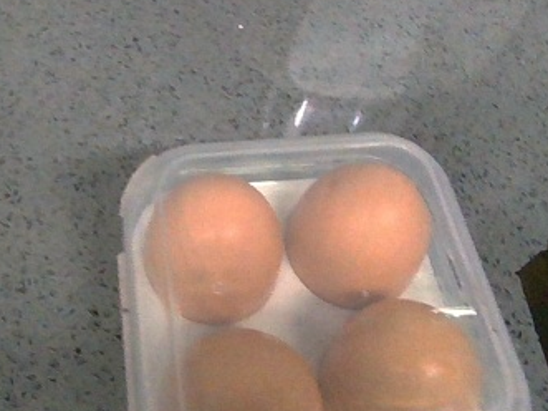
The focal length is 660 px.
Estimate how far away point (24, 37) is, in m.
0.293
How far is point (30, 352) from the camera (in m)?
0.213
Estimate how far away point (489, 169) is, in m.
0.279
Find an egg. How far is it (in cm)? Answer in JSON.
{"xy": [360, 226], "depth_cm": 19.2}
